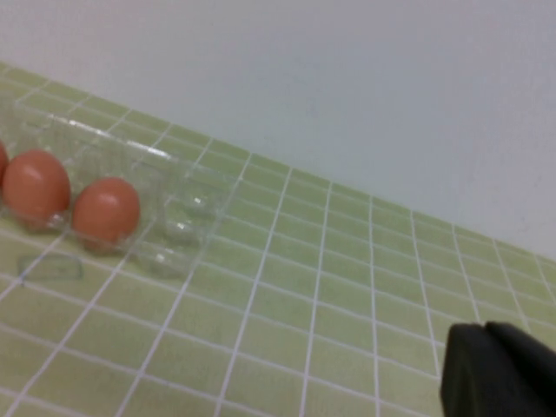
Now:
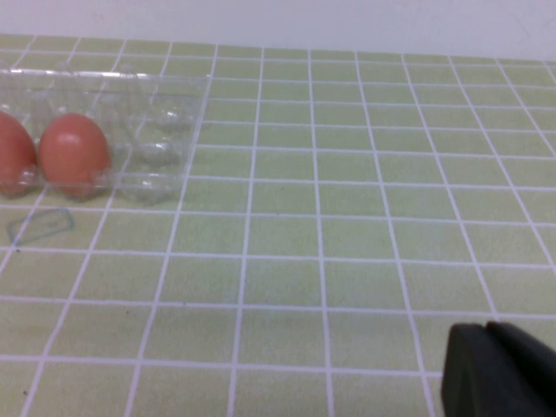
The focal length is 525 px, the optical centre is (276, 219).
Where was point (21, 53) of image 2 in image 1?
[74, 105]
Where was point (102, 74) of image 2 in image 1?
[147, 148]
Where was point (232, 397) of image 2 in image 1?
out of view
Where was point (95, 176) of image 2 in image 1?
[119, 238]
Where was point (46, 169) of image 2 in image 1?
[77, 219]
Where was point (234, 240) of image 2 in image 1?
[228, 333]
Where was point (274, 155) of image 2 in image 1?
[282, 265]
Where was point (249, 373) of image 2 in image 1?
out of view
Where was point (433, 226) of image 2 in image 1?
[415, 376]
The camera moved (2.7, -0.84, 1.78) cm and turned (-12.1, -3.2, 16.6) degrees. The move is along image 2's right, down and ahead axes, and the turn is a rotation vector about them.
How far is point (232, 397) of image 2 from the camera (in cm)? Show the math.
Match in image 1: out of view, so can't triangulate
Depth ~ 25.7 cm
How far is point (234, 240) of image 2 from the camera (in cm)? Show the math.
Match in image 1: (228, 333)
Lens distortion: small
With the camera's turn undone = (228, 333) rotated by (12.1, 3.2, -16.6) degrees = (276, 226)
Parallax in x = 276 - 234 = 42 px
Pixels from centre = 276 - 276 = 0 px
Depth = (focal length * move right - pixels from centre * move ahead) / parallax = (525 * 2.7 - 0 * 1.78) / 42 = (1417.5 - 0) / 42 = 1417.5 / 42 = 33.8 cm
